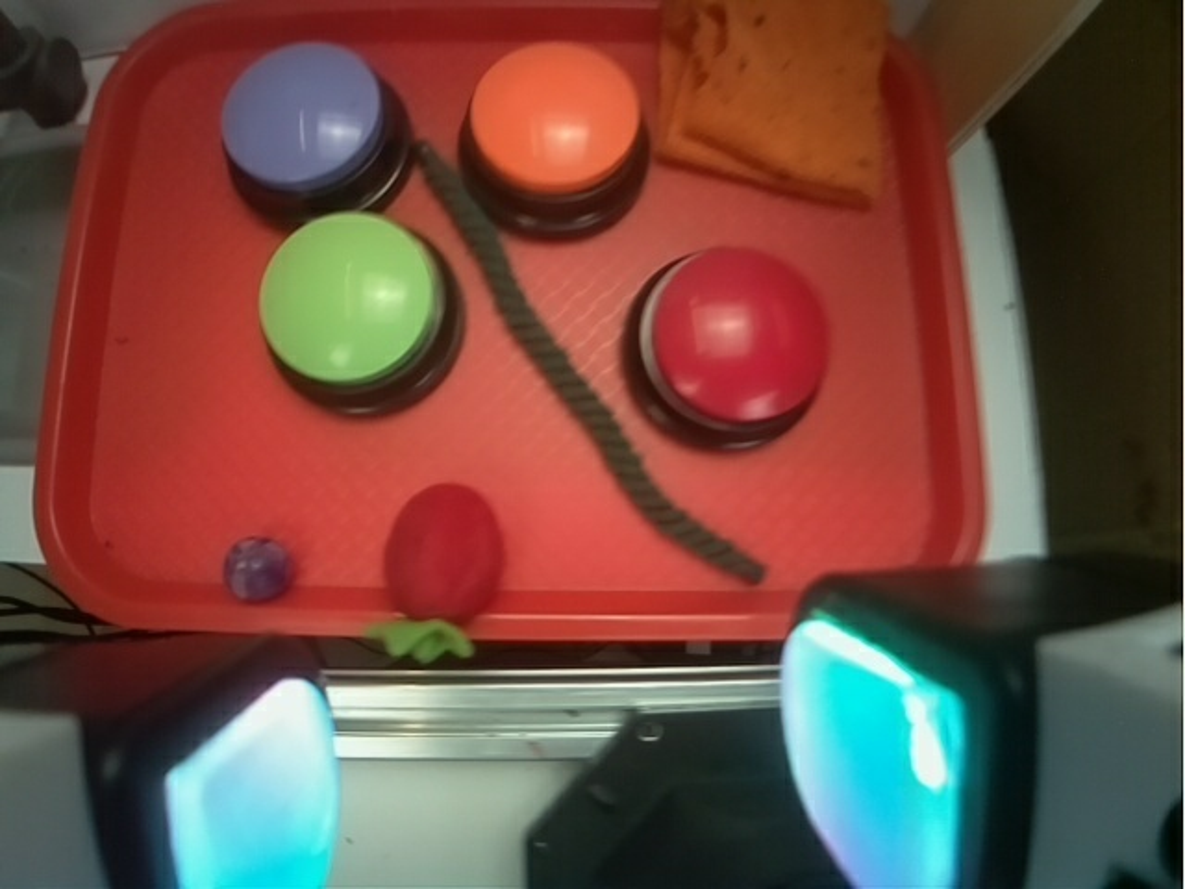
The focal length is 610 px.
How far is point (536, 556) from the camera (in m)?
0.255
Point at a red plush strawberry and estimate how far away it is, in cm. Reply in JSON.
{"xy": [443, 552], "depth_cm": 22.3}
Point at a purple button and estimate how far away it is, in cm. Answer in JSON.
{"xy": [302, 117], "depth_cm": 25.3}
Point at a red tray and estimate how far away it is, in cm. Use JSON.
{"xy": [132, 463], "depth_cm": 26.0}
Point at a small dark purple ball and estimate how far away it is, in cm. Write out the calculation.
Pixel: (256, 569)
Edges: (223, 570), (293, 570)
Span in the image = 293 - 223 = 70 px
Physical span ~ 2.6 cm
Depth = focal length * physical span / span in the image = 610 * 2.6 / 70 = 22.7 cm
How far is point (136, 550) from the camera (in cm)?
25.4
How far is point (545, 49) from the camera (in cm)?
25.9
